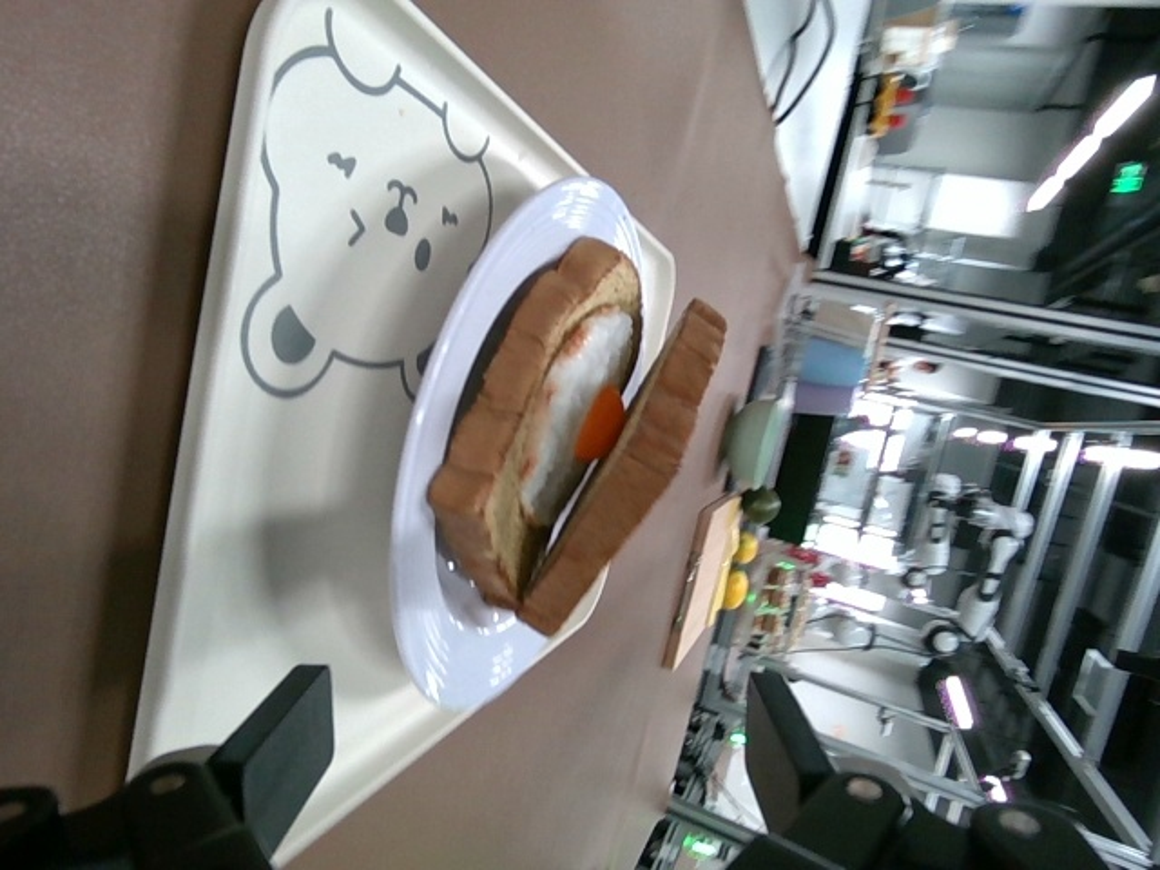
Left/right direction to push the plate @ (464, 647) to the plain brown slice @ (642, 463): right.
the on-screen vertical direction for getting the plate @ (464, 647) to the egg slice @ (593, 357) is up
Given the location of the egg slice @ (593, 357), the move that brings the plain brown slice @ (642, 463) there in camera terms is 1.6 centimeters to the left, 3.9 centimeters up and 2.5 centimeters forward.
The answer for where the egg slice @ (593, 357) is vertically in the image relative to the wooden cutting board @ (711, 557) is up.
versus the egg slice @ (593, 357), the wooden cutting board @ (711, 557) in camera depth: farther
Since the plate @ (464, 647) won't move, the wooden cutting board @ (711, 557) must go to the left in the image to meet it.
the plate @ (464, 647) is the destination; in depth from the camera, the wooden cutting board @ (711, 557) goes closer
